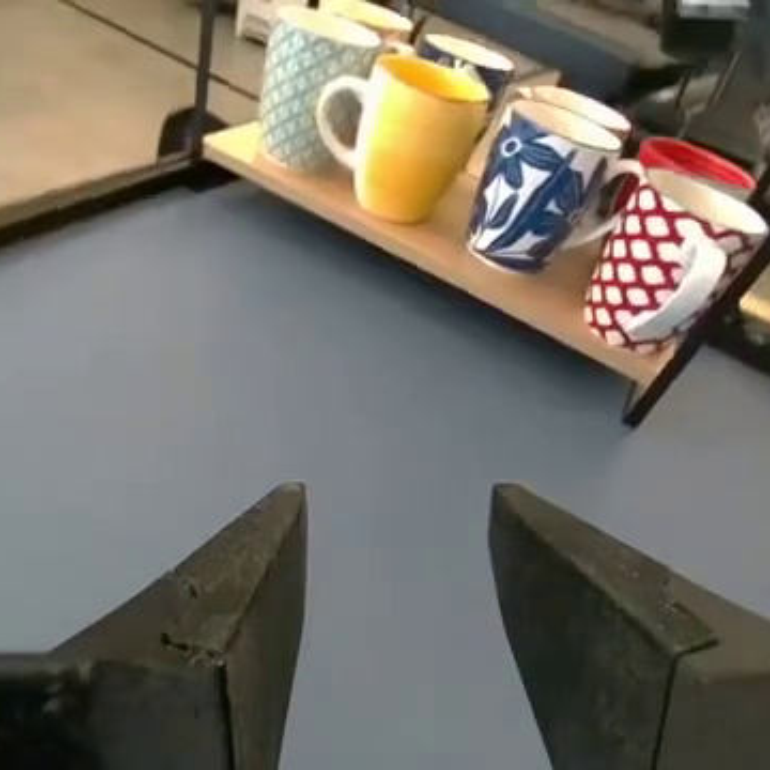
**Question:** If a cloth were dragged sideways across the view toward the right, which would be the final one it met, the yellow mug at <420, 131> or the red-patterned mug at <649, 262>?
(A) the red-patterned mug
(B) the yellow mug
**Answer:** A

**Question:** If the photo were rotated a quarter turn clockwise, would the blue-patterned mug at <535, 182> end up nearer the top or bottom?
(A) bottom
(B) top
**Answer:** A

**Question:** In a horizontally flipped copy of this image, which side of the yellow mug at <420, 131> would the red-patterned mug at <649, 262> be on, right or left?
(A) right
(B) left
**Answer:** B

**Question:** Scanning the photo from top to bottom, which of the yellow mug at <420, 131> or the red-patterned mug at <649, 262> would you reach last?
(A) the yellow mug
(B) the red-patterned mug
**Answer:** B

